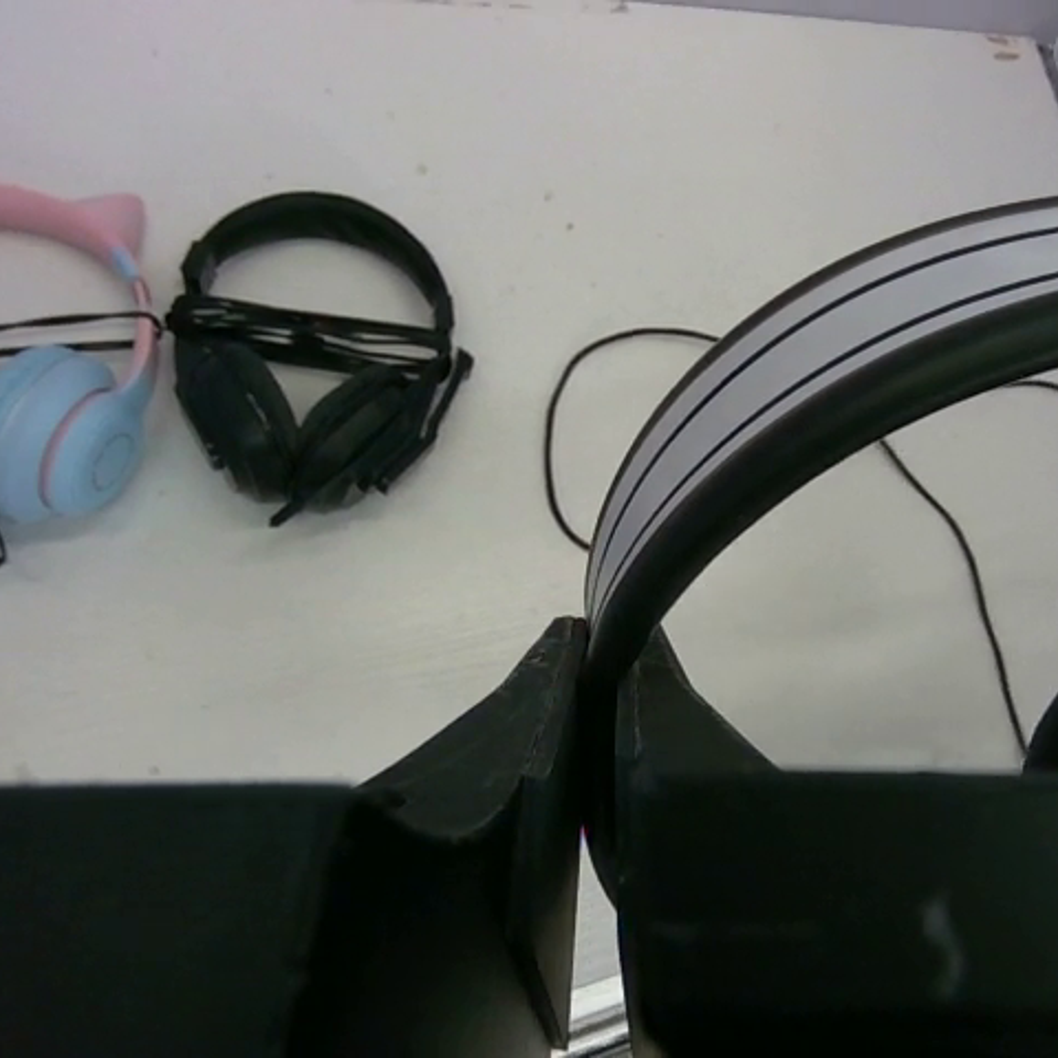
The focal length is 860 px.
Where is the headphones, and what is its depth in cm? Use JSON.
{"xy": [371, 428], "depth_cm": 46.8}
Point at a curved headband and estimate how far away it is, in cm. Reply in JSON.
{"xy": [100, 225], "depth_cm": 48.5}
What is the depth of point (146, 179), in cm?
52.9
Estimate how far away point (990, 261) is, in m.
0.093
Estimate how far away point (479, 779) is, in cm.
8.0
